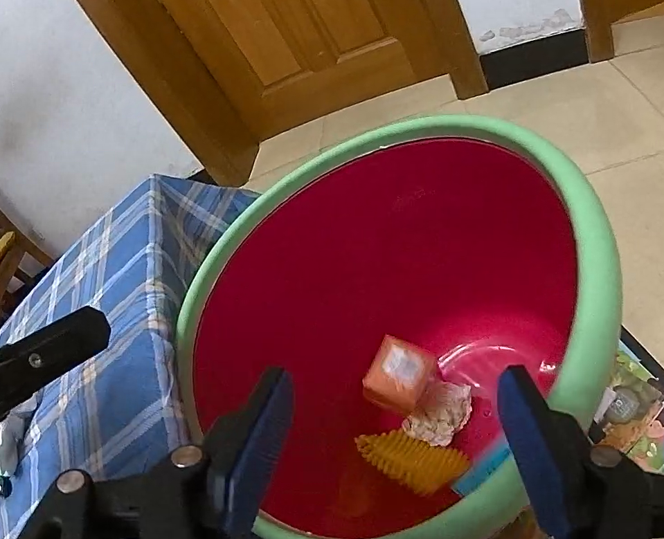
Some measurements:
Relative to the camera, the surface at x=279, y=62 sits at a depth of 1.38m.
Of the pair the surface at x=586, y=366 and the surface at x=545, y=443, the one farther out is the surface at x=586, y=366.
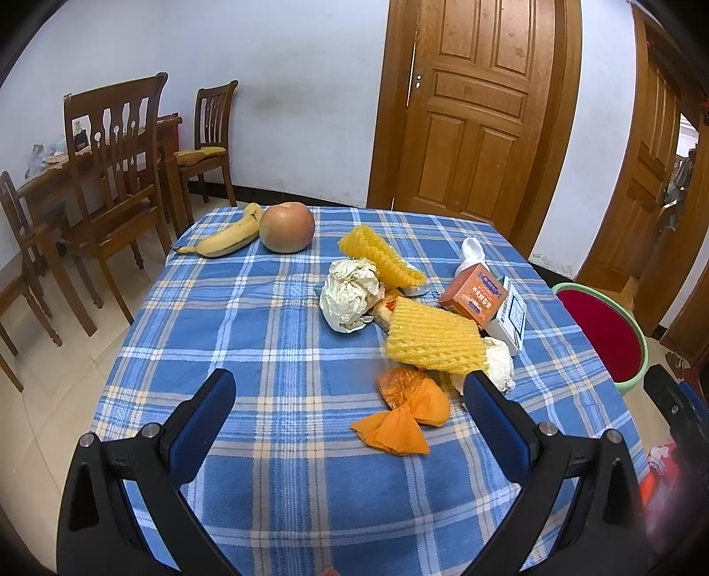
Relative to the camera, the surface at x=455, y=337 sits at a depth of 0.20m.
Of the pair the surface at x=331, y=172 and the surface at x=286, y=267, the one farther out is the surface at x=331, y=172.
